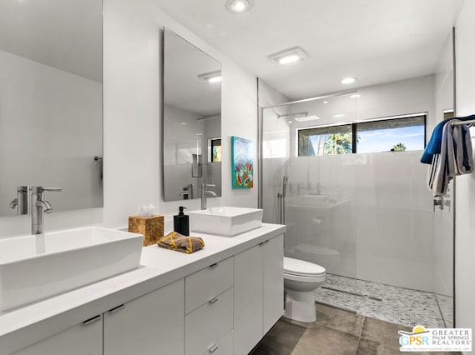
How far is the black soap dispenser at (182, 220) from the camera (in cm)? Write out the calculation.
Endpoints: (181, 206), (181, 234)
Physical size ~ 18.0 cm
Size in pixels = 234 - 206 = 28 px
Focal length ~ 270 px
Depth = focal length * physical size / size in pixels = 270 * 18.0 / 28 = 173.6 cm
